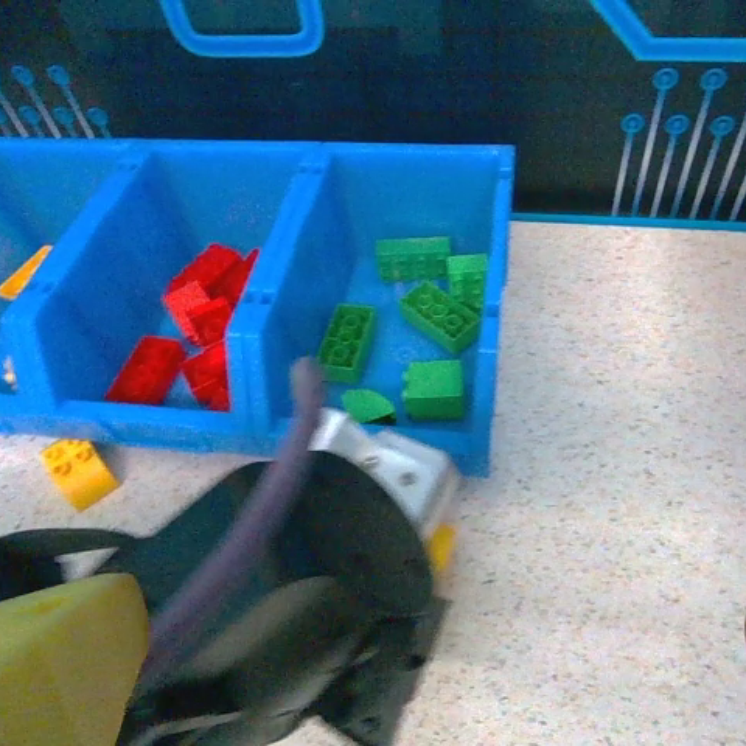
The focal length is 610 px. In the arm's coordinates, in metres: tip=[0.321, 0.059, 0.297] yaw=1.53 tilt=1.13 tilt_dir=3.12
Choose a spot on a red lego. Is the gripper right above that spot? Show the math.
Red lego: at (145, 379)
Going straight down, the gripper lands: below the image
Error right in the image ≈ -0.238 m
Error up in the image ≈ 0.255 m
Image right, in the arm's axes = (cos(yaw), sin(yaw)) = (cos(1.53), sin(1.53)) = (0.041, 0.999)
Image up, in the arm's axes = (-sin(yaw), cos(yaw)) = (-0.999, 0.041)
Move = error right * image right + error up * image up = -0.238 * (0.041, 0.999) + 0.255 * (-0.999, 0.041) = (-0.265, -0.227) m
Goal = tip + move = (0.321, 0.059) + (-0.265, -0.227) = (0.056, -0.168) m
Length of the move = sqrt((-0.265)^2 + (-0.227)^2) = 0.349 m
Lined up (within 0.02 m)? 0.349 >= 0.02, so no
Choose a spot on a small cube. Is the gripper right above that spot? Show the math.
Small cube: at (435, 384)
Going straight down, the gripper lands: below the image
Error right in the image ≈ -0.016 m
Error up in the image ≈ 0.233 m
Image right, in the arm's axes = (cos(yaw), sin(yaw)) = (cos(1.53), sin(1.53)) = (0.041, 0.999)
Image up, in the arm's axes = (-sin(yaw), cos(yaw)) = (-0.999, 0.041)
Move = error right * image right + error up * image up = -0.016 * (0.041, 0.999) + 0.233 * (-0.999, 0.041) = (-0.233, -0.006) m
Goal = tip + move = (0.321, 0.059) + (-0.233, -0.006) = (0.088, 0.053) m
Length of the move = sqrt((-0.233)^2 + (-0.006)^2) = 0.233 m
Lined up (within 0.02 m)? 0.233 >= 0.02, so no
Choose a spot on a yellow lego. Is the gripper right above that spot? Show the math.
Yellow lego: at (80, 473)
Going straight down, the gripper lands: below the image
Error right in the image ≈ -0.268 m
Error up in the image ≈ 0.181 m
Image right, in the arm's axes = (cos(yaw), sin(yaw)) = (cos(1.53), sin(1.53)) = (0.041, 0.999)
Image up, in the arm's axes = (-sin(yaw), cos(yaw)) = (-0.999, 0.041)
Move = error right * image right + error up * image up = -0.268 * (0.041, 0.999) + 0.181 * (-0.999, 0.041) = (-0.192, -0.260) m
Goal = tip + move = (0.321, 0.059) + (-0.192, -0.260) = (0.129, -0.201) m
Length of the move = sqrt((-0.192)^2 + (-0.260)^2) = 0.323 m
Lined up (within 0.02 m)? 0.323 >= 0.02, so no
